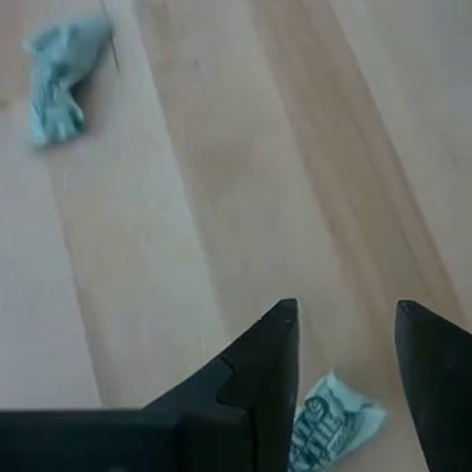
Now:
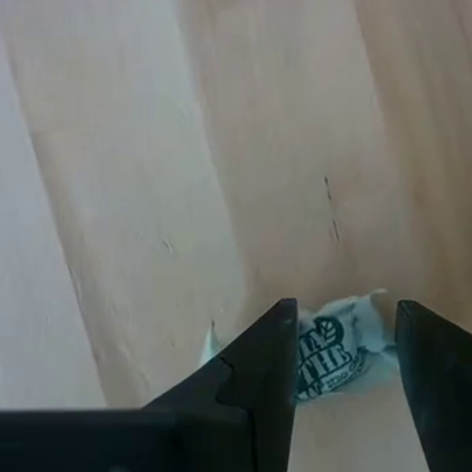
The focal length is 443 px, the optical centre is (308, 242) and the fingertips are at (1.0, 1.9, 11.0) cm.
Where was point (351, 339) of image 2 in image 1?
[336, 406]
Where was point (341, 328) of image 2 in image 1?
[325, 401]
